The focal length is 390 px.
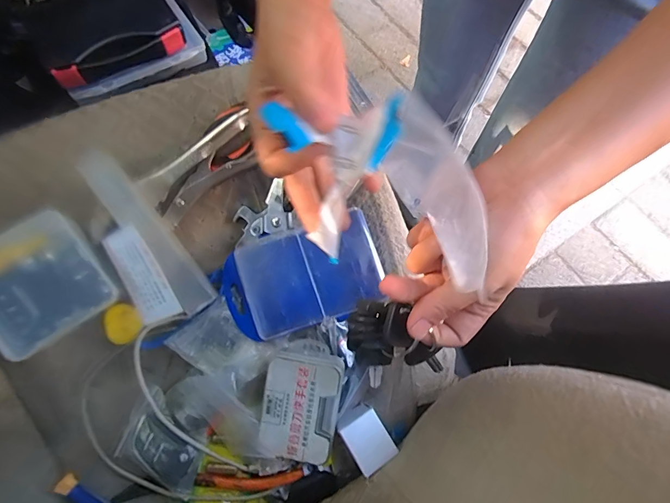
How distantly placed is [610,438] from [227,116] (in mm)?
384

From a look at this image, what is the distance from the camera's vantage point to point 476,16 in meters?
0.48

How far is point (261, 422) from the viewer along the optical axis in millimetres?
350

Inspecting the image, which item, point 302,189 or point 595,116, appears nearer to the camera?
point 595,116

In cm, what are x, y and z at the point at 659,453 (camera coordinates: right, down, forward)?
(12.9, 8.0, 15.5)

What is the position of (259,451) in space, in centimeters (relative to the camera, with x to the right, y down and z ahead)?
(-6.8, 18.0, 35.2)

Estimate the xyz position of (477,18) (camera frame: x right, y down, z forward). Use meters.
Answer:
(0.176, -0.288, 0.482)

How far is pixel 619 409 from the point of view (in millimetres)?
184

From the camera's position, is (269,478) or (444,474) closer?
(444,474)

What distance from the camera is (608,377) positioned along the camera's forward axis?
213 millimetres

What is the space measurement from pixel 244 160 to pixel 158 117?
0.384 feet

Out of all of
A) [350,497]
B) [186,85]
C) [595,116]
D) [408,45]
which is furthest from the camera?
[408,45]

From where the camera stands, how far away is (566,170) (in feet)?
0.68

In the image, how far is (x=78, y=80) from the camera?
2.094ft

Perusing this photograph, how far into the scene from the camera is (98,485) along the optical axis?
35.9 cm

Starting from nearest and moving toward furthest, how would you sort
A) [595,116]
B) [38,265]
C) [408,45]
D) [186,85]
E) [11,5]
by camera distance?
[595,116]
[38,265]
[186,85]
[11,5]
[408,45]

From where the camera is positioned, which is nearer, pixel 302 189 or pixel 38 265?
pixel 302 189

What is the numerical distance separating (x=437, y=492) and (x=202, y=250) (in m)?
0.31

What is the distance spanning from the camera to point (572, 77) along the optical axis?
417mm

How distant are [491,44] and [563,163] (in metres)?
0.39

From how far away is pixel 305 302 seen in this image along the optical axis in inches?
14.46

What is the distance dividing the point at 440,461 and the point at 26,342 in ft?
1.17

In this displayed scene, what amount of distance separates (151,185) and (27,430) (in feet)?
0.81
